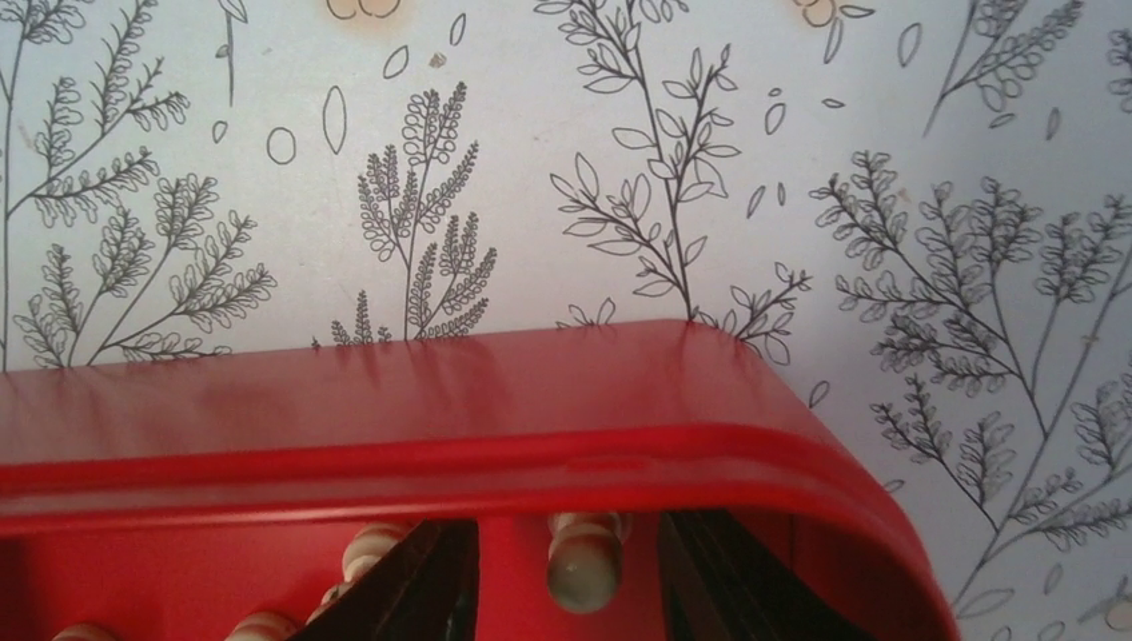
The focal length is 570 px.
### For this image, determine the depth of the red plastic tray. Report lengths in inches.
2.2

